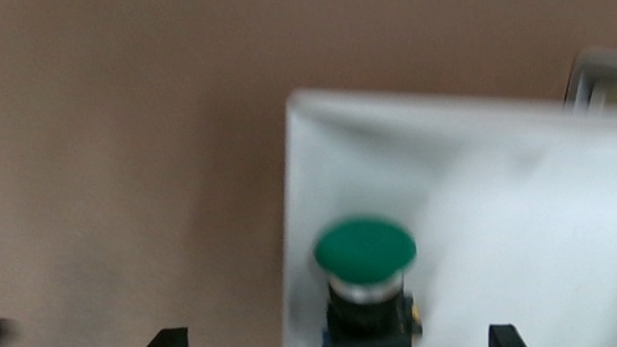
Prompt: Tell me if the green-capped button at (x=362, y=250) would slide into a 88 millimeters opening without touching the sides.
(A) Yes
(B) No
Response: A

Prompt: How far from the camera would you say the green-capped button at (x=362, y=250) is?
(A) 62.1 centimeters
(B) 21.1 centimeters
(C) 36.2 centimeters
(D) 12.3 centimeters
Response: B

